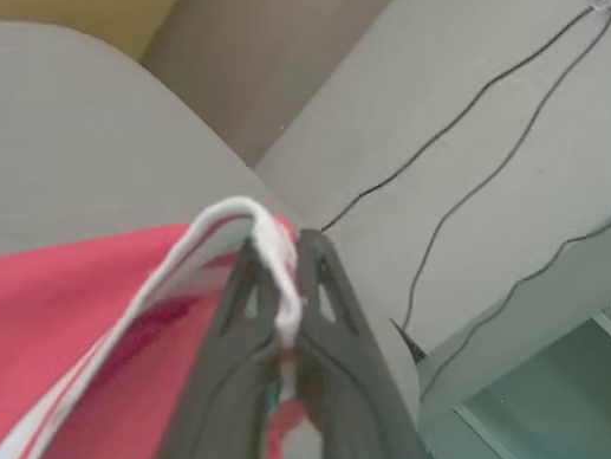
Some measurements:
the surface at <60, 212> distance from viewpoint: 38 cm
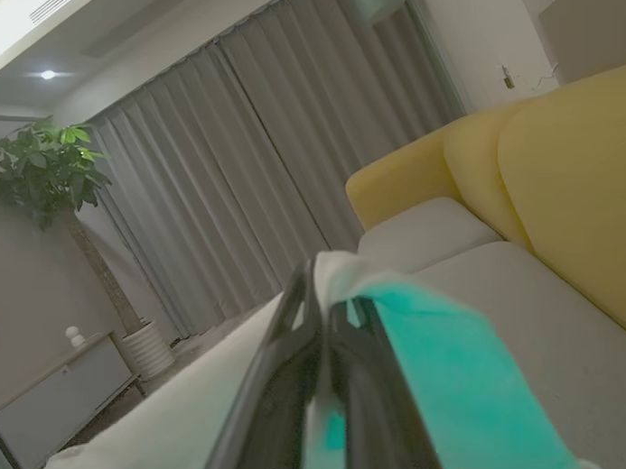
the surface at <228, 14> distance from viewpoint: 338 cm
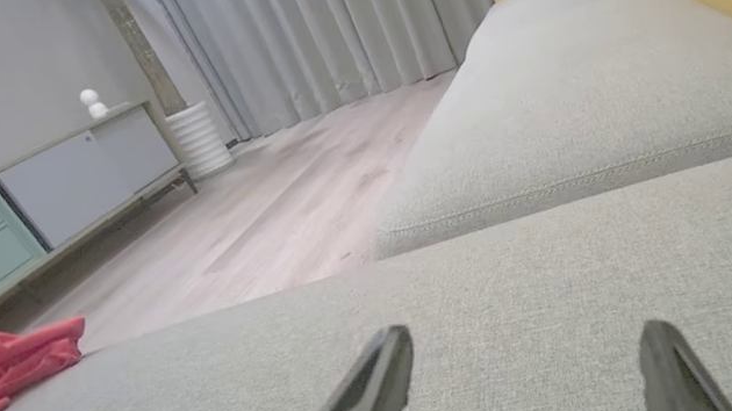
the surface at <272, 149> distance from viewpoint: 360 cm
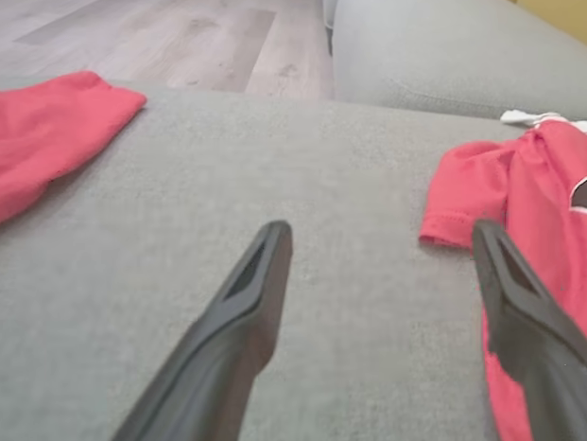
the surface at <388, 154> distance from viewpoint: 34 cm
